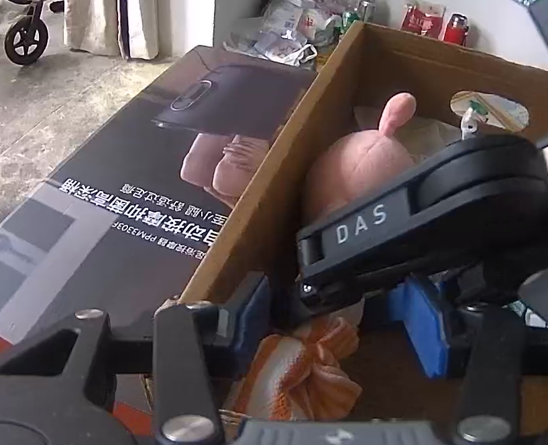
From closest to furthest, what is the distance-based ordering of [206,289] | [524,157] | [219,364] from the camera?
1. [219,364]
2. [524,157]
3. [206,289]

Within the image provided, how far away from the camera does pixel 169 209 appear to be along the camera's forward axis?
0.466 m

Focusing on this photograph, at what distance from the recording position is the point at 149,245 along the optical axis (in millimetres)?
432

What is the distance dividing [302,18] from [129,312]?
1555 mm

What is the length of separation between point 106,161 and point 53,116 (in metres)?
1.050

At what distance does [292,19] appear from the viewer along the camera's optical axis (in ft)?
5.586

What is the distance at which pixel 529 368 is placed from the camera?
0.291ft

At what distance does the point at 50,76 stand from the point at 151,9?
1.388ft

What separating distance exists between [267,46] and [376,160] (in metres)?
1.468

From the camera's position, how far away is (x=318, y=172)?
33.8 cm

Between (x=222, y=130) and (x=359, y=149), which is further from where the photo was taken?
(x=222, y=130)

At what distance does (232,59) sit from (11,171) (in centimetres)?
84.5

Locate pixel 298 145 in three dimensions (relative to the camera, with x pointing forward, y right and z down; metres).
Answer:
(0.331, 0.016, -0.051)

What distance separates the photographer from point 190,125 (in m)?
0.564

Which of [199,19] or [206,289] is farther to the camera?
[199,19]

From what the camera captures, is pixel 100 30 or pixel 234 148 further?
pixel 100 30

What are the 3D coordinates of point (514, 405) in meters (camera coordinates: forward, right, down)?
(0.065, 0.034, 0.028)

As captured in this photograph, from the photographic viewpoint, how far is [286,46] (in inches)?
65.88

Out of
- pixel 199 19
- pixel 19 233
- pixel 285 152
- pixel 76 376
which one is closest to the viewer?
pixel 76 376

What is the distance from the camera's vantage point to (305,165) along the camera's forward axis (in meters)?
0.346

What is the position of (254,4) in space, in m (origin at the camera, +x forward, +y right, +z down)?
(1.768, -0.088, -0.811)

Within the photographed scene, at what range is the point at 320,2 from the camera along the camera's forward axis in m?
1.737

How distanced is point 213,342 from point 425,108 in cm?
42.9
